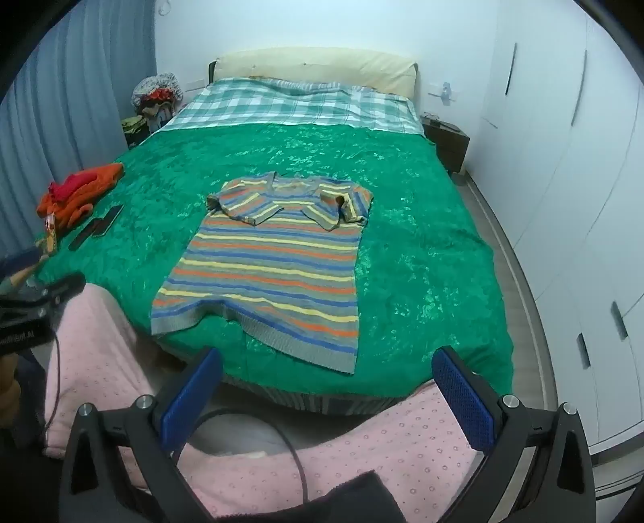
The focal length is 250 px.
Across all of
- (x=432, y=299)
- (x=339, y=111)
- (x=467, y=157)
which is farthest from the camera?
(x=467, y=157)

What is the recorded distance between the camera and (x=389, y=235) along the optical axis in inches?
21.62

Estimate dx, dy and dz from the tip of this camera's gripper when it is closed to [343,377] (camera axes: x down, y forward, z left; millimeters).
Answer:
(115, 233, -27)

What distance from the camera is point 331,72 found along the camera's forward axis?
1.390m

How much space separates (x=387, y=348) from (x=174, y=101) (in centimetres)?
278.3

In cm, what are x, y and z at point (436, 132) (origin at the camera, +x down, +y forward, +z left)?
(-112.2, 153.5, -85.2)

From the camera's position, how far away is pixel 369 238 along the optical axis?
542 mm

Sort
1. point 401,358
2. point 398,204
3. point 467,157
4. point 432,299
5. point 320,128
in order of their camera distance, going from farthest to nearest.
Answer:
point 467,157 > point 320,128 > point 398,204 > point 432,299 > point 401,358

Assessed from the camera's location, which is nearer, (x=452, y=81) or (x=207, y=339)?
(x=207, y=339)

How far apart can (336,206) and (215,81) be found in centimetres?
198.6

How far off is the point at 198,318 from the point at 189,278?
99mm

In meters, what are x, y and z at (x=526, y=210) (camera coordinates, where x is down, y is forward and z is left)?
(-0.430, 1.140, -1.260)

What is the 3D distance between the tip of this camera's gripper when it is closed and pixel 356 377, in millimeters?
262

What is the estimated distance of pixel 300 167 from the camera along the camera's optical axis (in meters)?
0.768

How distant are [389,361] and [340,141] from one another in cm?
95.2

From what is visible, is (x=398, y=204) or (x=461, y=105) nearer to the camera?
(x=398, y=204)

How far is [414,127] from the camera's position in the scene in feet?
4.204

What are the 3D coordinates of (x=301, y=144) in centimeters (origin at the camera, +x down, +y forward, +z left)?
(-55.8, 92.4, 9.8)

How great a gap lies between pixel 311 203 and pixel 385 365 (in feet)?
1.397

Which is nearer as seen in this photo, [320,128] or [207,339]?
[207,339]

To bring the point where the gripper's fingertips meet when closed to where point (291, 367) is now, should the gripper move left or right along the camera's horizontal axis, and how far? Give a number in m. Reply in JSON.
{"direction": "left", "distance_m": 0.055}

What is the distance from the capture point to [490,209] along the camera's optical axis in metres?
1.581

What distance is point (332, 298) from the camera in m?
0.437

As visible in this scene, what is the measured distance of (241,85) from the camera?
4.547 feet

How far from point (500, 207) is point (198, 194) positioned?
185.9 cm

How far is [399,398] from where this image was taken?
0.360 metres

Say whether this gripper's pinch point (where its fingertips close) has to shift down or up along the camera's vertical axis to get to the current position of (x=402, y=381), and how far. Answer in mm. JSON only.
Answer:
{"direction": "down", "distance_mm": 121}
